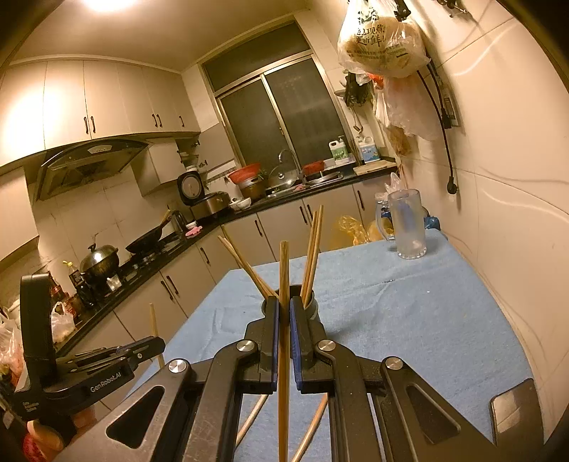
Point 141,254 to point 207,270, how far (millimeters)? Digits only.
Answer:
496
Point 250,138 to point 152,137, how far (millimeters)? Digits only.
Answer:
987
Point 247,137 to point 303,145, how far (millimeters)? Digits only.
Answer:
585
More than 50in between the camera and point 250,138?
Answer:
Yes.
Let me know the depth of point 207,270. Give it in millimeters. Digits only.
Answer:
1522
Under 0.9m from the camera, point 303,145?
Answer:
No.
